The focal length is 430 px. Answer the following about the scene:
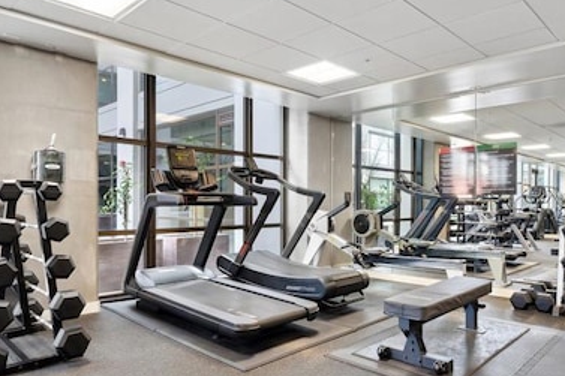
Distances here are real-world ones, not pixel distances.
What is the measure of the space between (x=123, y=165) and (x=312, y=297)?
9.89ft

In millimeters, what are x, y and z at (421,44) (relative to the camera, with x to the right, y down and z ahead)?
(1482, -1511, 4551)

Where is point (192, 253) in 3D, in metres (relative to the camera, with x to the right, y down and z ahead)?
(-1.30, 0.98, 6.42)

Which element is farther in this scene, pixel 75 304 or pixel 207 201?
pixel 207 201

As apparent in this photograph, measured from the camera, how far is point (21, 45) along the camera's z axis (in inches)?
181

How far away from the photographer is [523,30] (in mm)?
4100

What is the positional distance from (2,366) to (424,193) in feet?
20.6

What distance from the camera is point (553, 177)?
24.2ft

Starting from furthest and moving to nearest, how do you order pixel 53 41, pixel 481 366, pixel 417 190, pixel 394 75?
pixel 417 190
pixel 394 75
pixel 53 41
pixel 481 366

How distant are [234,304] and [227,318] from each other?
38 cm

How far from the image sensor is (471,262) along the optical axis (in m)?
7.28

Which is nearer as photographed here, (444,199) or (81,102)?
(81,102)

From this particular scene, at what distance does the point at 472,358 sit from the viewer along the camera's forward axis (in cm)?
328

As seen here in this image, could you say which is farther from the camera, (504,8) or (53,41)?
(53,41)

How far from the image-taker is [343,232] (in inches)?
321

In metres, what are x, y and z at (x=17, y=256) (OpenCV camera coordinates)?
(-2.07, 0.55, 3.52)

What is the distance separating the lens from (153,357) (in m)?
3.49

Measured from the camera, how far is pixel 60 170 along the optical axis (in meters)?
4.60

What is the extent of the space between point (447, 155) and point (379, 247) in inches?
85.8

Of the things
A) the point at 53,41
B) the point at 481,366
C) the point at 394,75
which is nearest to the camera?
the point at 481,366

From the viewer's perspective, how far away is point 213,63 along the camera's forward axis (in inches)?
210

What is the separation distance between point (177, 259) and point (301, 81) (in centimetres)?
309

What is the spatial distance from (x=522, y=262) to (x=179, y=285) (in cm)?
611
